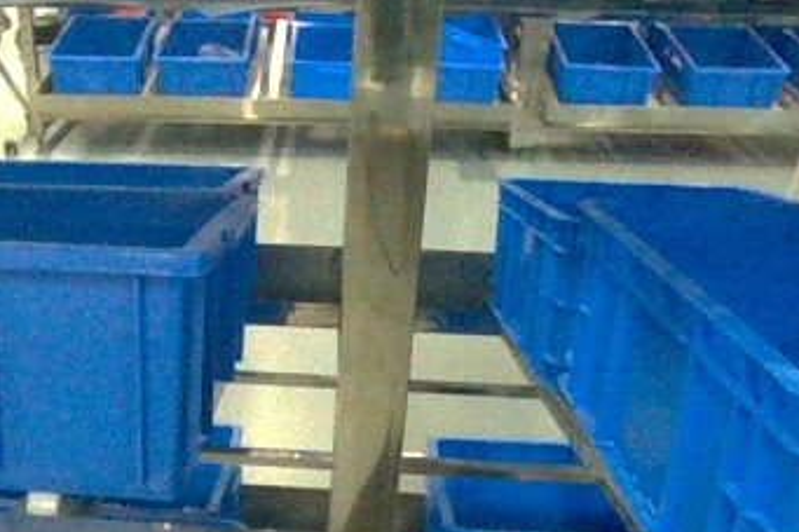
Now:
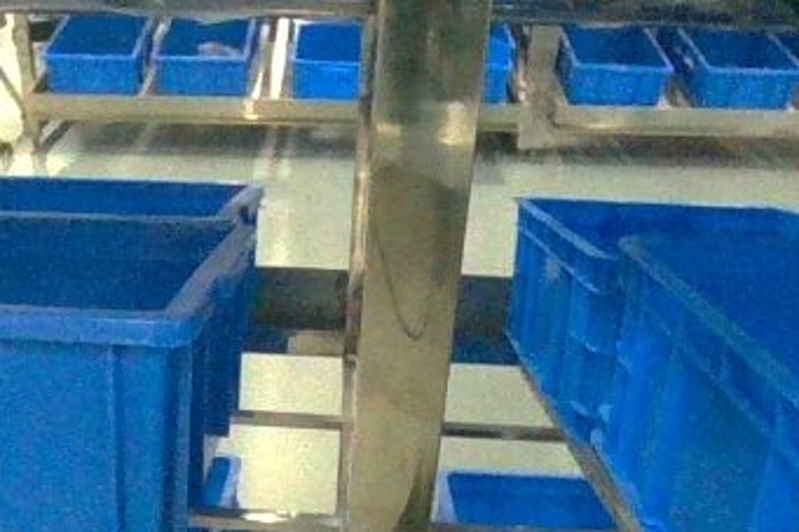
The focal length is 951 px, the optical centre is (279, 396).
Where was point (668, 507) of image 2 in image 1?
[620, 429]
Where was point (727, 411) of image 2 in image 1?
[662, 335]
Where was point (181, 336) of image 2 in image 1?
[197, 268]
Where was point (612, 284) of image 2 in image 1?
[575, 243]
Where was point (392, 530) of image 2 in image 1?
[374, 421]
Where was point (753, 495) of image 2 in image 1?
[680, 401]
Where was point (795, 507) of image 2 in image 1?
[709, 402]
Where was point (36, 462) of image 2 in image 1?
[71, 381]
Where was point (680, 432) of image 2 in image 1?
[628, 362]
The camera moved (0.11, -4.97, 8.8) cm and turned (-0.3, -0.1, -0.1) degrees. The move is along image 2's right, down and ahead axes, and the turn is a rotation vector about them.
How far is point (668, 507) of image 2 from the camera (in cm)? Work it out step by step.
Same point in image 1: (620, 429)
Lens distortion: small
With the camera's turn undone = (620, 429) rotated by (0.3, 0.1, 0.1) degrees = (622, 425)
Shift in y = 425 − 507 = -82 px
Pixels from centre = 425 − 396 = 29 px
Depth = (focal length × move down − pixels from centre × move ahead) / shift = (951 × (-4.97) − 29 × 8.8) / (-82) = (-4726.47 − 255.2) / (-82) = -4981.67 / (-82) = 60.8 cm
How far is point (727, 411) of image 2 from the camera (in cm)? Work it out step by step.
Same point in image 1: (662, 335)
Lens distortion: small
With the camera's turn undone = (662, 335) rotated by (0.3, 0.1, 0.1) degrees = (664, 331)
Shift in y = 331 − 411 = -80 px
Pixels from centre = 331 − 396 = -65 px
Depth = (focal length × move down − pixels from centre × move ahead) / shift = (951 × (-4.97) − (-65) × 8.8) / (-80) = (-4726.47 − (-572)) / (-80) = -4154.47 / (-80) = 51.9 cm
